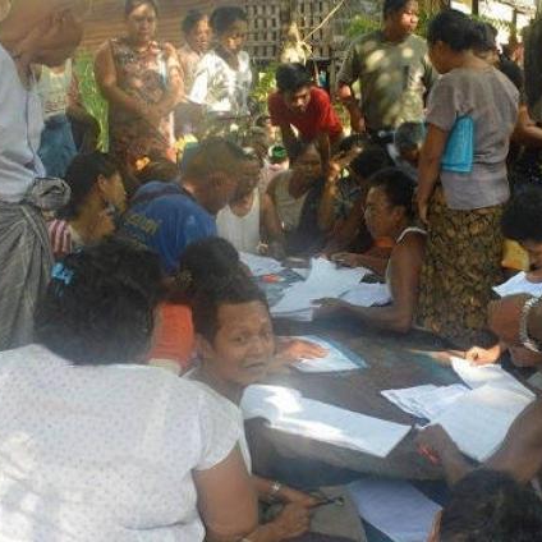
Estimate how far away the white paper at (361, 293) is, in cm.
396.3
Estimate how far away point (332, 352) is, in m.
2.974
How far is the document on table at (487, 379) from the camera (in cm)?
291.2
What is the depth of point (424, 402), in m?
2.672
